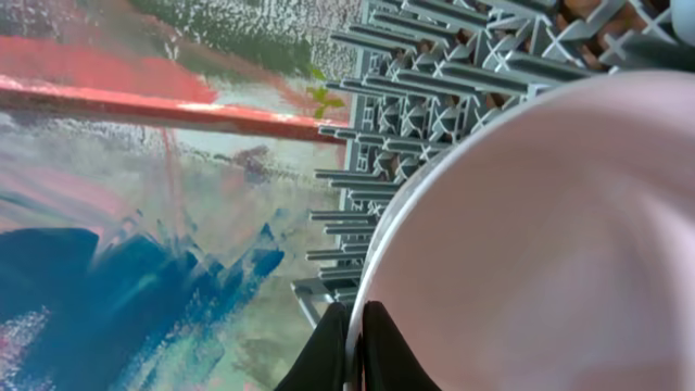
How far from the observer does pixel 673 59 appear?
0.443ft

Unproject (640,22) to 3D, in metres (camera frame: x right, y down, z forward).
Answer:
(0.157, -0.094, 0.189)

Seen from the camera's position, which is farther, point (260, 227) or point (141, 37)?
point (260, 227)

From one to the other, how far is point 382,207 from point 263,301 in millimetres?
312

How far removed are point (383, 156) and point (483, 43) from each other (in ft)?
0.552

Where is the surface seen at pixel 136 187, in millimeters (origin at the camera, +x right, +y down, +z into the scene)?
(-295, -12, 484)

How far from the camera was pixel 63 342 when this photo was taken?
49.9cm

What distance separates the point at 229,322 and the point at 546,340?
0.560 meters

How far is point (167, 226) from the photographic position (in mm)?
513

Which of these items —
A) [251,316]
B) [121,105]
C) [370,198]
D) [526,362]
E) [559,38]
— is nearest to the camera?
[526,362]

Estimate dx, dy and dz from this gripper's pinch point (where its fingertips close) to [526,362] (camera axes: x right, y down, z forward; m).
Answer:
(0.068, 0.030, 0.038)

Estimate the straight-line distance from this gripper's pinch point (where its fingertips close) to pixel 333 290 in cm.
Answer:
37.7

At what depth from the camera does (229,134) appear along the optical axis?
1.690 ft

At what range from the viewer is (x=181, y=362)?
22.79 inches

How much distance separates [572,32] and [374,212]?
27.9cm

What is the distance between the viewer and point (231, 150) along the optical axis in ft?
1.713

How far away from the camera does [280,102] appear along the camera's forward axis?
0.531 metres

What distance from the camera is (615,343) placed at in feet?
0.426

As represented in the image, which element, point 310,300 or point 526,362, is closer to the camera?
point 526,362

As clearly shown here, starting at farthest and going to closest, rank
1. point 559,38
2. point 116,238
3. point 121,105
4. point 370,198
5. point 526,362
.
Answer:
point 116,238 → point 121,105 → point 370,198 → point 559,38 → point 526,362

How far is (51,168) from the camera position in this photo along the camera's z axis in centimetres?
44.1

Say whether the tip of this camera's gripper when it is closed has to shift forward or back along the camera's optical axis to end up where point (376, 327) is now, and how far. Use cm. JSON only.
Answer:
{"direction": "back", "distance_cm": 2.2}

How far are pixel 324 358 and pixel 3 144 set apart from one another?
548 mm

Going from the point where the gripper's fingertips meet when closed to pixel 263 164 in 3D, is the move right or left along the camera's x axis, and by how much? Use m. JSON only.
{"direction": "left", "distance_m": 0.132}

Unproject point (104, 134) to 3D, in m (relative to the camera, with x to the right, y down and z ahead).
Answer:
(-0.318, -0.080, 0.454)

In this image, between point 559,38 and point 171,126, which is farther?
point 171,126

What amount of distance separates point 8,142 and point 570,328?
1.905 feet
